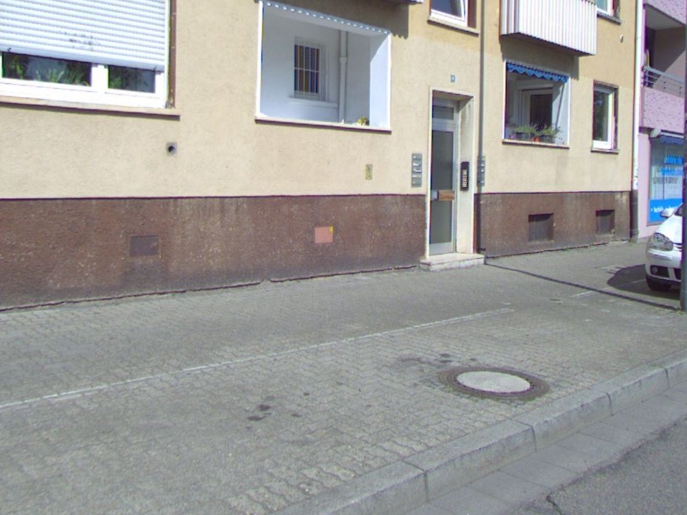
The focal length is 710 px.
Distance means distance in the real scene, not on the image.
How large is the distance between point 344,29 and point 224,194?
162 inches

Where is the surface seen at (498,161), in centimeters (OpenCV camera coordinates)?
(263, -159, 1239)

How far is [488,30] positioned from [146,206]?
7122 mm

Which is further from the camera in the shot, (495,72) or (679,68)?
(679,68)

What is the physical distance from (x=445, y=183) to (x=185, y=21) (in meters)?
6.38

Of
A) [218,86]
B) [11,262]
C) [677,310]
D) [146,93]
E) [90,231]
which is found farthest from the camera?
[677,310]

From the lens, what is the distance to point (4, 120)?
606 cm

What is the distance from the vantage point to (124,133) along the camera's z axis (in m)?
6.98

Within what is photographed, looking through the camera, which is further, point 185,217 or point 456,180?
point 456,180

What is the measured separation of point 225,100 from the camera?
788 centimetres

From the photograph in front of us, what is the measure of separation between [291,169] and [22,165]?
3.42 metres

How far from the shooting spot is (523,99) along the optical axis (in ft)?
50.0

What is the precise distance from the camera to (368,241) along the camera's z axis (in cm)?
1001

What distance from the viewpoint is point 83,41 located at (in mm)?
6633

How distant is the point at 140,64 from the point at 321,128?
8.87 ft

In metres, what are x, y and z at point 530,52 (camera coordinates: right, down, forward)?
(3.34, -3.56, 12.88)

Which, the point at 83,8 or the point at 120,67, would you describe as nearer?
the point at 83,8

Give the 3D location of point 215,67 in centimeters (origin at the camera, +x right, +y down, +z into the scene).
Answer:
(-144, -205, 773)

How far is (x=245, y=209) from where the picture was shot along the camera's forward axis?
27.3ft

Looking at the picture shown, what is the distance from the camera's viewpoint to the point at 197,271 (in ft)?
25.7

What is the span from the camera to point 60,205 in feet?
21.5

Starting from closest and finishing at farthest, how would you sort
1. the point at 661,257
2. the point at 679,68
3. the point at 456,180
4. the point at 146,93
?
the point at 146,93
the point at 661,257
the point at 456,180
the point at 679,68

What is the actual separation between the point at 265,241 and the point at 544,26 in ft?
22.8
